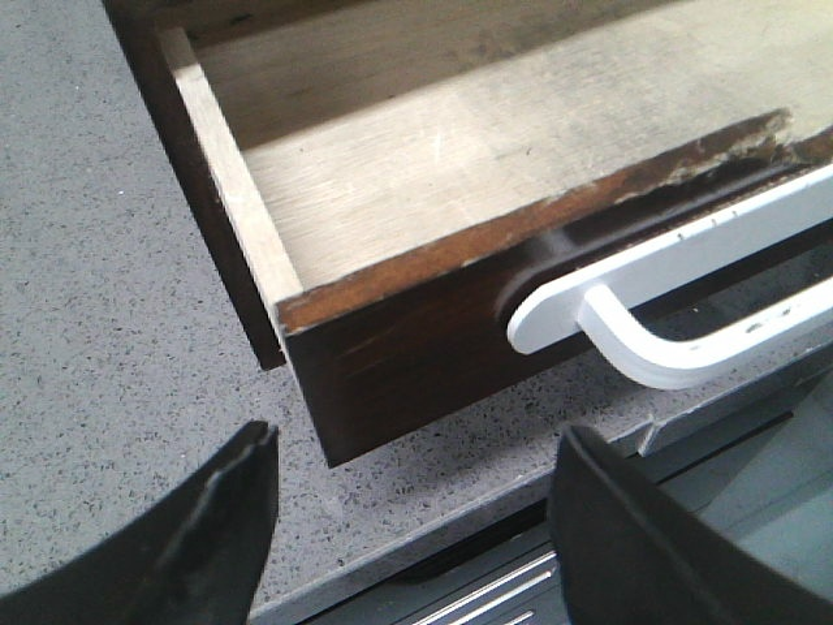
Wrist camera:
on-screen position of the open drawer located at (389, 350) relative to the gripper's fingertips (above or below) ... above
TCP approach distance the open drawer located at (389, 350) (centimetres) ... 4.1
